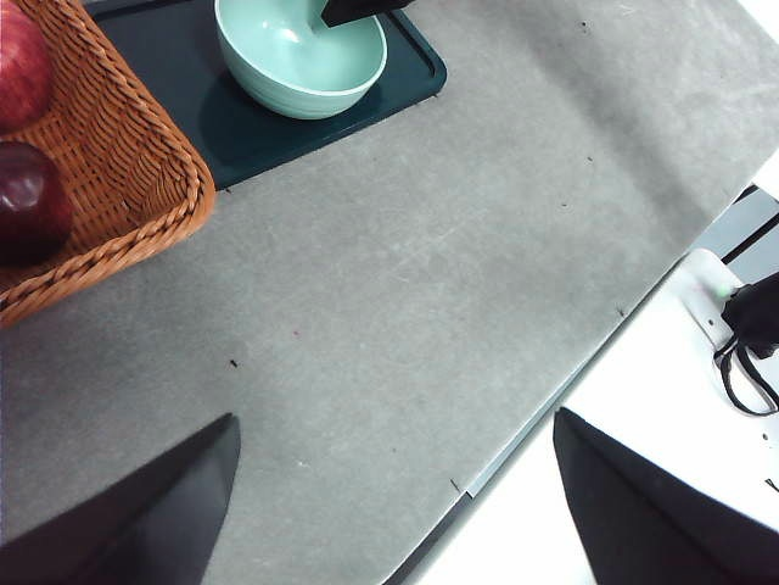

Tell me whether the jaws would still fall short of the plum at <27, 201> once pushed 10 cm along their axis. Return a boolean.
true
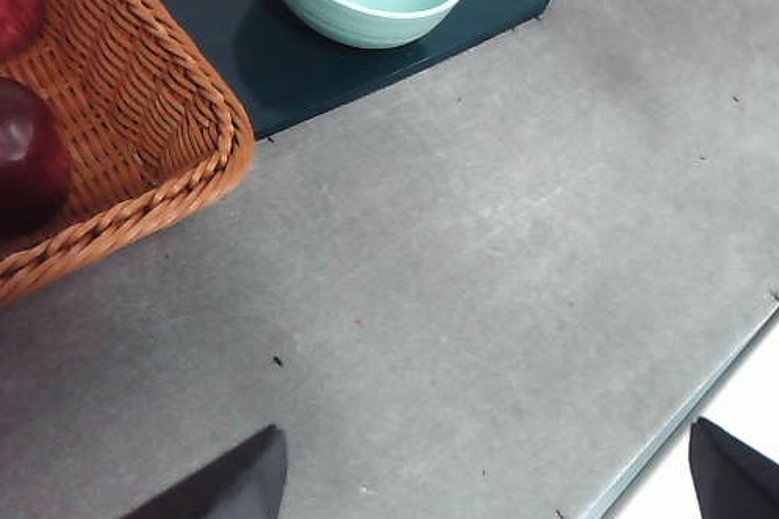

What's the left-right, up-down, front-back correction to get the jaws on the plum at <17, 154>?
Move the gripper 18.1 cm to the left, 1.8 cm up and 16.5 cm forward.
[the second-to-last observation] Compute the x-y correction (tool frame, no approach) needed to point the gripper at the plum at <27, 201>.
Move the gripper 18.2 cm to the left and 1.8 cm up.
